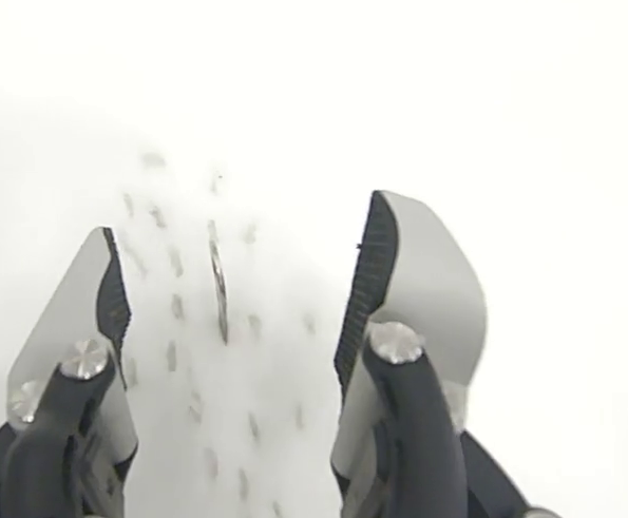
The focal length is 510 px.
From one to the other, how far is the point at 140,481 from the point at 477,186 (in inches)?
5.62

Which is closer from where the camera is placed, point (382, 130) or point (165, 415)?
point (165, 415)

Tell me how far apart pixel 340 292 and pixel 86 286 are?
8.5cm

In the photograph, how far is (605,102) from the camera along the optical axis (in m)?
0.208

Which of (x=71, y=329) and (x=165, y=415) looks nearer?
(x=71, y=329)

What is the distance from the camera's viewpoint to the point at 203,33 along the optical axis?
0.574 ft

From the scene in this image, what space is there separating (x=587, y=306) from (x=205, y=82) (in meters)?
0.147

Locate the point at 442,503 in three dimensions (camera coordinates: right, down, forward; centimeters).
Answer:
(1.7, 3.1, 6.9)

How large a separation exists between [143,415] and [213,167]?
80mm

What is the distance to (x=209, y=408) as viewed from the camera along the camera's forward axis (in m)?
0.144

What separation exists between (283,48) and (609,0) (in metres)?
0.142

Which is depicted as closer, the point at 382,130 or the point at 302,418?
the point at 302,418

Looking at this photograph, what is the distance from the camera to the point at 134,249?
15.0 centimetres

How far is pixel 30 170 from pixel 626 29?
23.7cm

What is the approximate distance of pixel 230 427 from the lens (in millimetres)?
145

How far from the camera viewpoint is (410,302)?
0.098 meters

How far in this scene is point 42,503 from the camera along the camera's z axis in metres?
0.061

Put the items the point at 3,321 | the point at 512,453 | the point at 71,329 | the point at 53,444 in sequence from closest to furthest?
1. the point at 53,444
2. the point at 71,329
3. the point at 3,321
4. the point at 512,453

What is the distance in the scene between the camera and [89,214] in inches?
5.87

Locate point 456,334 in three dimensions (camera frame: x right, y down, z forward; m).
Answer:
(0.026, 0.013, 0.097)

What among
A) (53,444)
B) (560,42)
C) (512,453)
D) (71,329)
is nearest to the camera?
(53,444)

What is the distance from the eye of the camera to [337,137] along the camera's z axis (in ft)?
0.577

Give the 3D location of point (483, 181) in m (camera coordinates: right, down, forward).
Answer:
(0.058, -0.027, 0.185)
